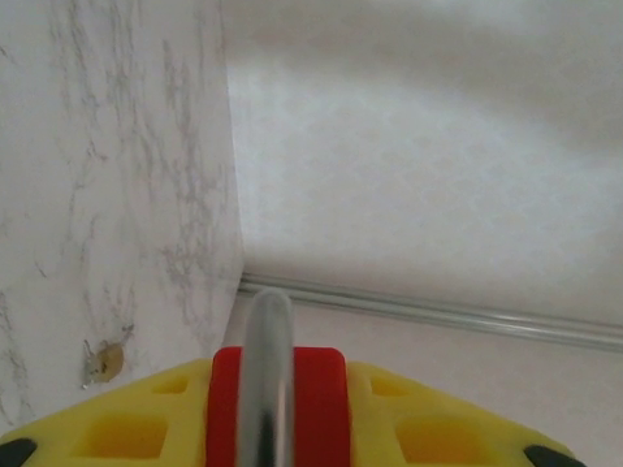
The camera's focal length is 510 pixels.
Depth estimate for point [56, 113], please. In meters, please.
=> Approximately 0.290 meters.
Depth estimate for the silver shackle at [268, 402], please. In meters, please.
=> Approximately 0.064 meters.
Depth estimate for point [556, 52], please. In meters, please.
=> Approximately 0.566 meters.
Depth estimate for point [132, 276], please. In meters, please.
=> Approximately 0.434 meters.
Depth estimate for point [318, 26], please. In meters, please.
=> Approximately 0.585 meters.
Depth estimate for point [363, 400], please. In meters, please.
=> Approximately 0.077 meters.
